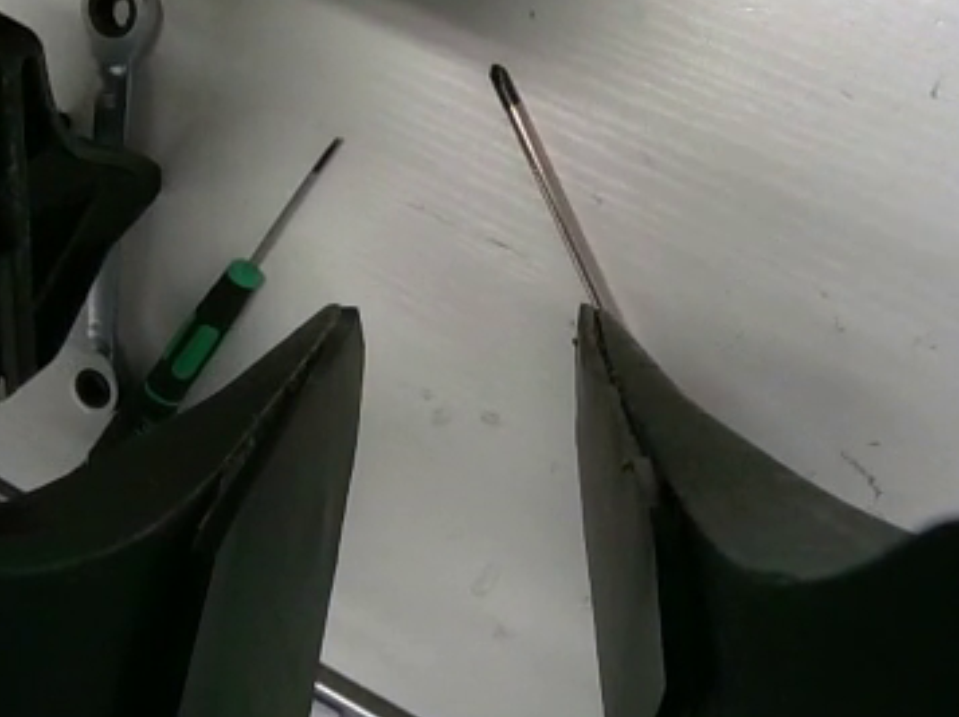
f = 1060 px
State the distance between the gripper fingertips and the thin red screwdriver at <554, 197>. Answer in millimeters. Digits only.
138
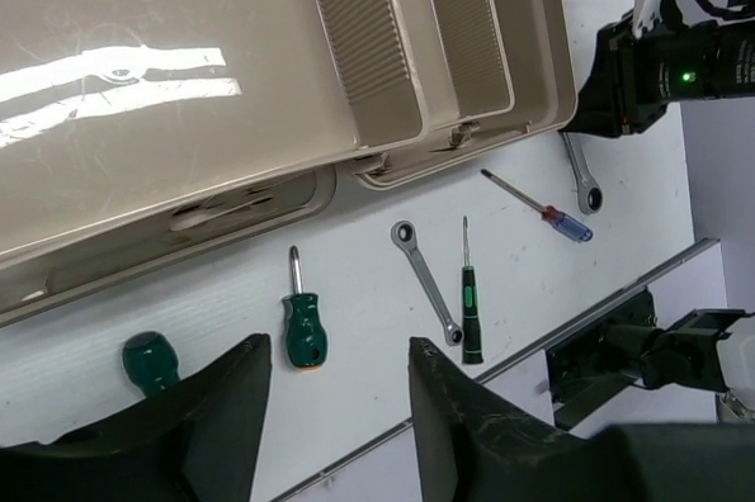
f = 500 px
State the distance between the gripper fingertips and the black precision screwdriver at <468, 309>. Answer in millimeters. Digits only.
364
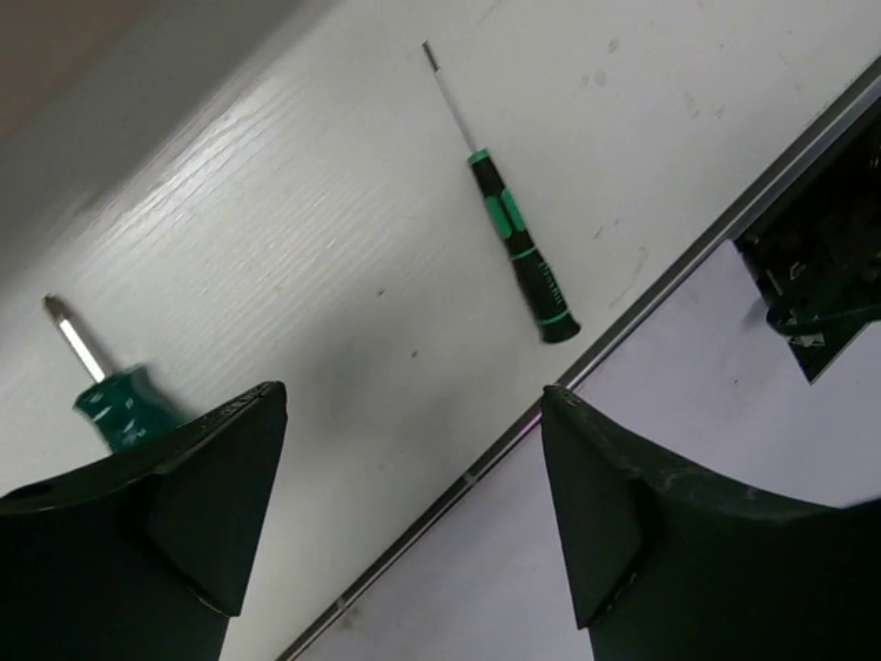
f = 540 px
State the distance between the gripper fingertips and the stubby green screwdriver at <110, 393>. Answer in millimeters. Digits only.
134
